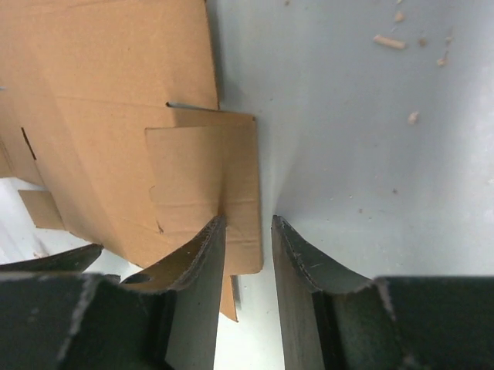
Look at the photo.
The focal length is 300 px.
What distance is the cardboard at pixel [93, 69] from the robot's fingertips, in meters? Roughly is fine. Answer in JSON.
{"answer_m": 0.13}
